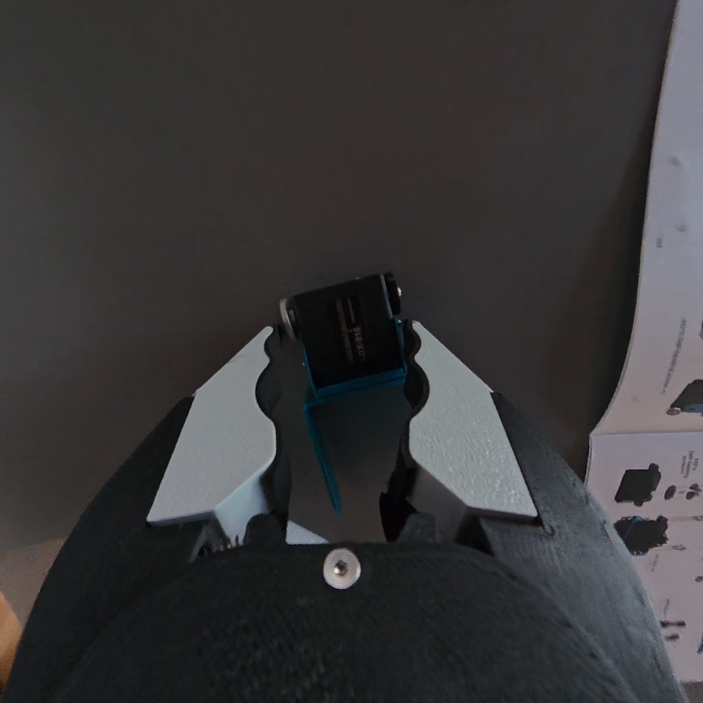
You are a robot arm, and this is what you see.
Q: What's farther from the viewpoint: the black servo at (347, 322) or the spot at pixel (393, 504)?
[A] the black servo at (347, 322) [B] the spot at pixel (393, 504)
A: [B]
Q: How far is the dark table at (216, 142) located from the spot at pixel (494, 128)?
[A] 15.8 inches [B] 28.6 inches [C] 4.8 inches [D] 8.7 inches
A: [C]
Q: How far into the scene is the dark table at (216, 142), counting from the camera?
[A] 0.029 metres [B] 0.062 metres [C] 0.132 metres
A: [C]
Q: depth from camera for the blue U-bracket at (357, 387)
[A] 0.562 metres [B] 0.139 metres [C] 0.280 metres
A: [B]
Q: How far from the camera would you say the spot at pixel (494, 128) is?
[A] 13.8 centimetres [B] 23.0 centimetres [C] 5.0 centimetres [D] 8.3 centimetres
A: [A]
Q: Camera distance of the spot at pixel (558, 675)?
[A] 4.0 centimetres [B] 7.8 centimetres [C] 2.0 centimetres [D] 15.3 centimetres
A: [A]
